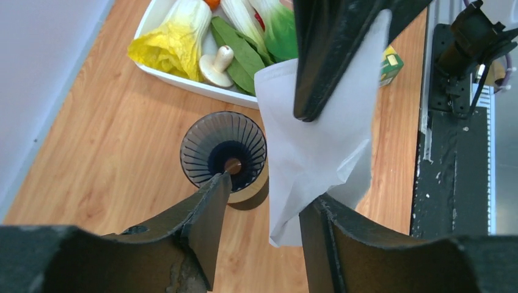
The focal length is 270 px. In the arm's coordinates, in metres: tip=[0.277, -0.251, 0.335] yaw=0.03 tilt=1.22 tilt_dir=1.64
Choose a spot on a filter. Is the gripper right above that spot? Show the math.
Filter: at (317, 134)
Going straight down, the gripper lands at: (279, 220)
Gap right in the image ~ 0.028 m
Gap up in the image ~ 0.011 m
Image right, in the arm's axes = (cos(yaw), sin(yaw)) = (cos(0.03), sin(0.03)) = (1.000, 0.030)
Image up, in the arm's axes = (-sin(yaw), cos(yaw)) = (-0.030, 1.000)
Move = gap right * image right + gap up * image up = 0.028 * (1.000, 0.030) + 0.011 * (-0.030, 1.000) = (0.028, 0.012) m
Goal = tip + move = (0.277, -0.251) + (0.028, 0.012) = (0.305, -0.239) m
Length of the move = sqrt(0.028**2 + 0.012**2) = 0.030 m
Lined up (within 0.02 m)? 0.030 >= 0.02, so no
